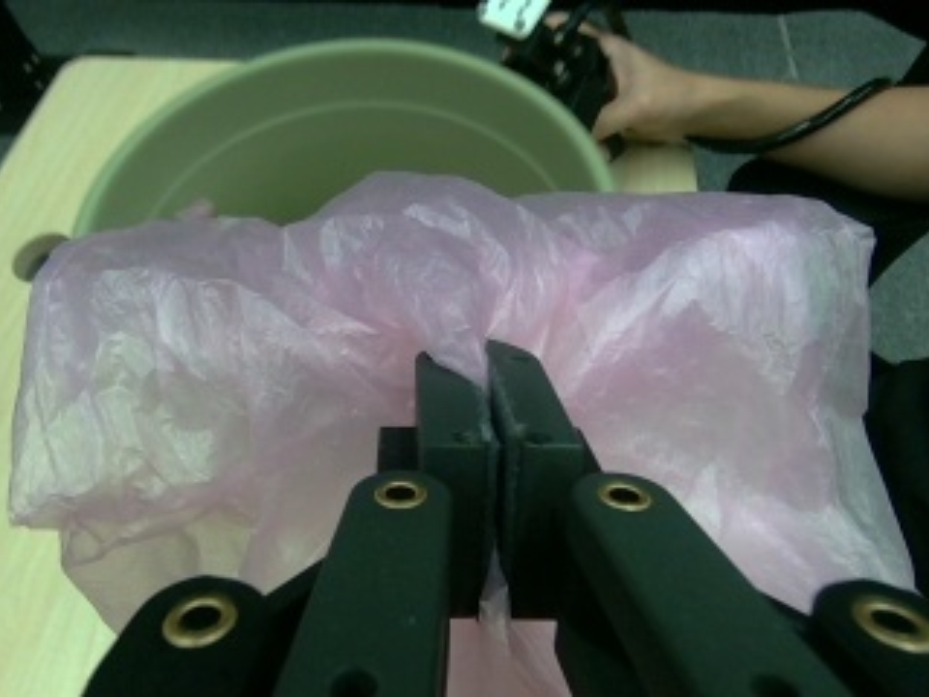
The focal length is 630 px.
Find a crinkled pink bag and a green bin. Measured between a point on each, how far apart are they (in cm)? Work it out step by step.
Crinkled pink bag: pixel (280, 335), depth ~ 12.4 cm
Green bin: pixel (352, 123), depth ~ 32.4 cm
Gap across the image ~ 11.4 cm
Depth gap = 32.4 - 12.4 = 20.0 cm
Total distance = sqrt(gap across the image**2 + depth gap**2) = sqrt(11.4**2 + 20.0**2) = 23.0 cm
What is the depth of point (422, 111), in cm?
31.6
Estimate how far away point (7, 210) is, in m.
0.534
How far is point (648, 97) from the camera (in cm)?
45.2
